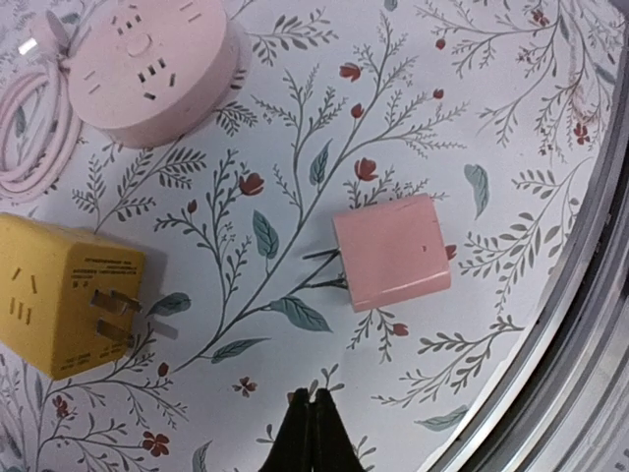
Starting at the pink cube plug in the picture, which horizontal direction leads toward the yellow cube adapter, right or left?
Left
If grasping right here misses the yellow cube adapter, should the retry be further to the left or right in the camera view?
Left
